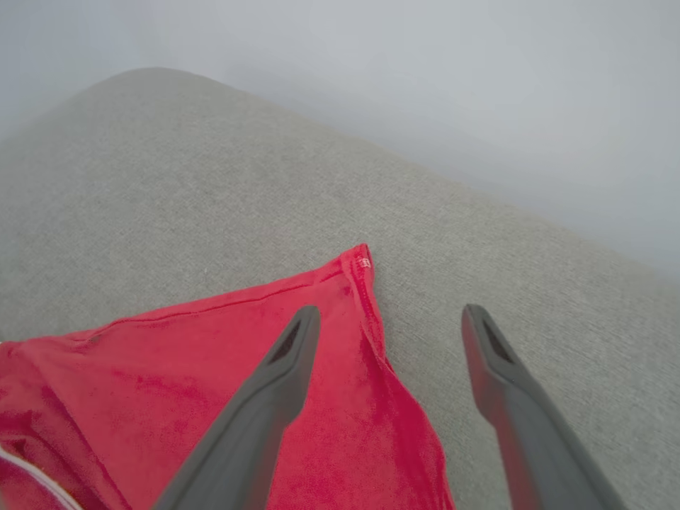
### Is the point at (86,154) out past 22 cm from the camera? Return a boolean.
true

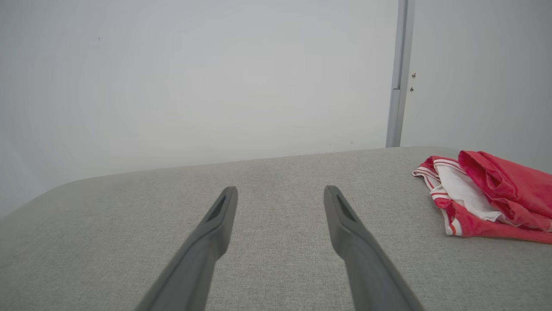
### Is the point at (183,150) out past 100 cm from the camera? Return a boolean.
false

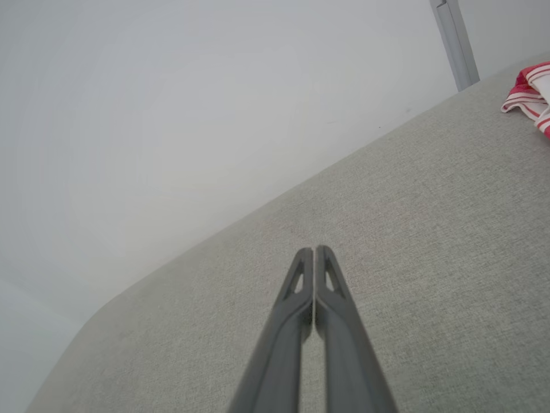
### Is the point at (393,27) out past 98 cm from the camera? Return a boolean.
false

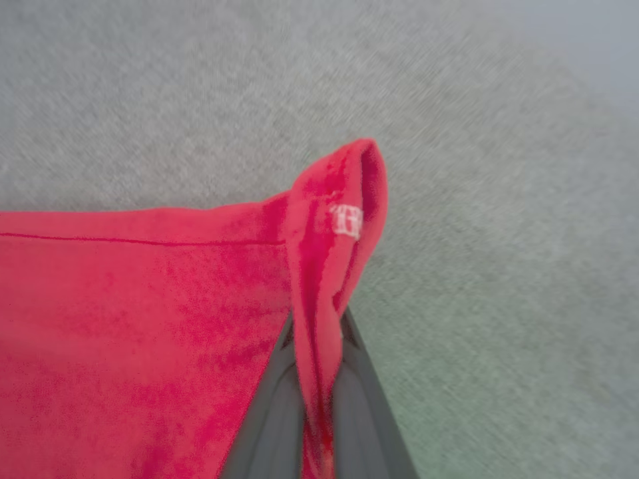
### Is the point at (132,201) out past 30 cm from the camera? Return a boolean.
false

